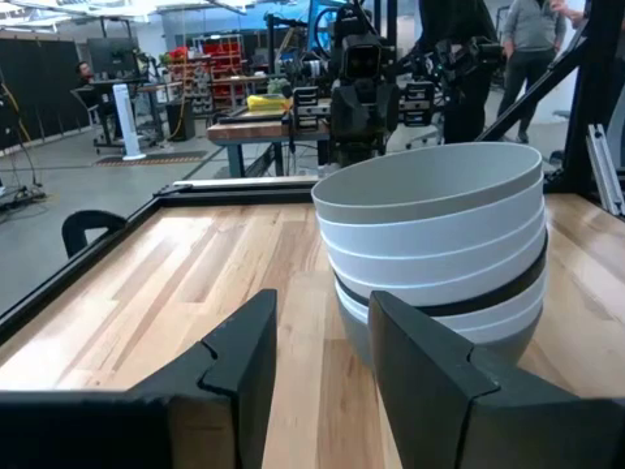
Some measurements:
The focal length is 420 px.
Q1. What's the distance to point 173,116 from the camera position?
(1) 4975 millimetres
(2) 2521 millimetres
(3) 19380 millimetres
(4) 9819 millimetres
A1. 1

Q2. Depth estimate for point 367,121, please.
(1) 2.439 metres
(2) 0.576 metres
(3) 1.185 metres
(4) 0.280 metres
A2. 2

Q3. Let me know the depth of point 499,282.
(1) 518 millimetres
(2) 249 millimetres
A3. 2

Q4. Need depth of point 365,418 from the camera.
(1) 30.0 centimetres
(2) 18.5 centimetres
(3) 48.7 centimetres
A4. 1

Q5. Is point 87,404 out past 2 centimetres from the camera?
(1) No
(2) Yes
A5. 2

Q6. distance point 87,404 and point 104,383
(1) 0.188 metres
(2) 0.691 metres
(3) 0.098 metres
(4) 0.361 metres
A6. 4

